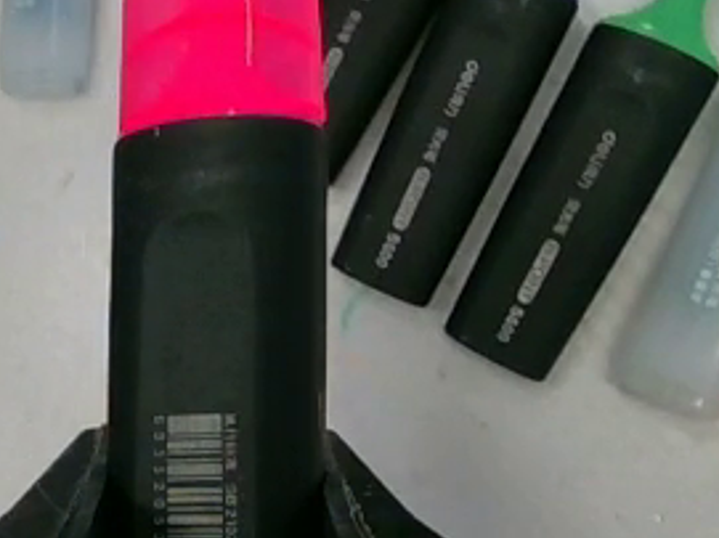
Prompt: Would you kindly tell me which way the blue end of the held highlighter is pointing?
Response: It's bright pink, not blue, and points up.

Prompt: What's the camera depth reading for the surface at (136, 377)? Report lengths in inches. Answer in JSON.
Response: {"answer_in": 4.5}

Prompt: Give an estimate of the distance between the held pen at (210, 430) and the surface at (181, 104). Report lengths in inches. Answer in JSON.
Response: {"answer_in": 1.5}

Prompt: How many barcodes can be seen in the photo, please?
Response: Just one

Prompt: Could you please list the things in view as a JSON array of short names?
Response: ["highlighter held in the gripper", "black-bodied highlighters on the surface", "translucent greyish objects", "gripper fingers", "pale tabletop"]

